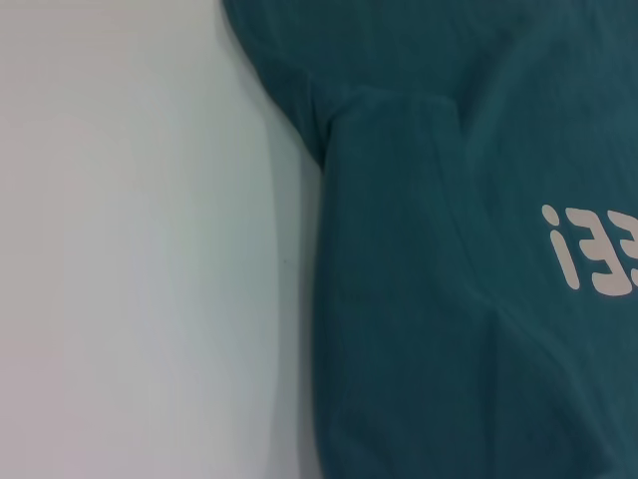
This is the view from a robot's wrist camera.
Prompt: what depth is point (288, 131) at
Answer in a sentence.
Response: The distance from the camera to point (288, 131) is 0.273 m.

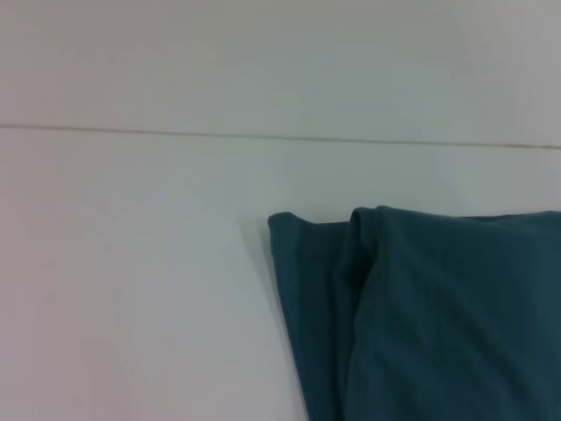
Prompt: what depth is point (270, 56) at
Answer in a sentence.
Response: The distance from the camera to point (270, 56) is 0.384 m.

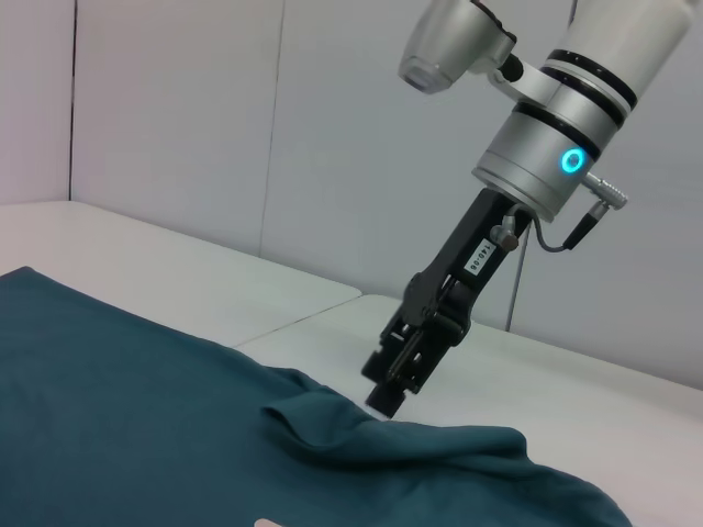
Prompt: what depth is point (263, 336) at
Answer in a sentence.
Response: The distance from the camera to point (263, 336) is 0.671 m.

